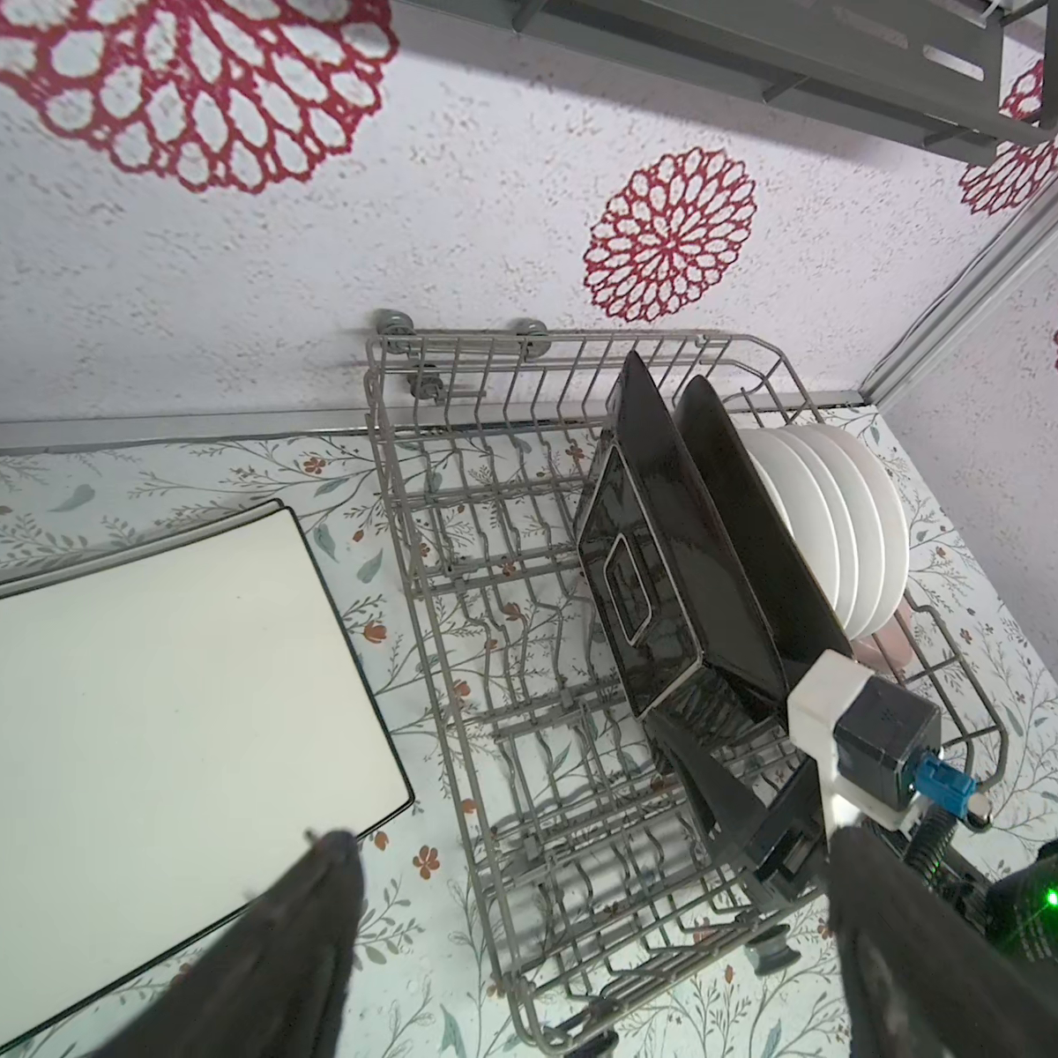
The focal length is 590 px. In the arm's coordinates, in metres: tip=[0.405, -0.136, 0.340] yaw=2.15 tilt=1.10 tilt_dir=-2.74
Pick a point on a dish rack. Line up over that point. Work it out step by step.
Dish rack: at (609, 909)
Where the gripper would land: (409, 941)
Offset right in the picture ≈ 0.127 m
Offset up in the picture ≈ 0.017 m
Picture right, in the arm's axes = (cos(yaw), sin(yaw)) = (cos(2.15), sin(2.15)) = (-0.547, 0.837)
Picture up, in the arm's axes = (-sin(yaw), cos(yaw)) = (-0.837, -0.547)
Move = offset right × picture right + offset up × picture up = 0.127 × (-0.547, 0.837) + 0.017 × (-0.837, -0.547) = (-0.084, 0.097) m
Goal = tip + move = (0.405, -0.136) + (-0.084, 0.097) = (0.321, -0.039) m
Length of the move = √((-0.084)² + 0.097²) = 0.128 m
Lined up already (within 0.02 m)? 0.128 ≥ 0.02, so no
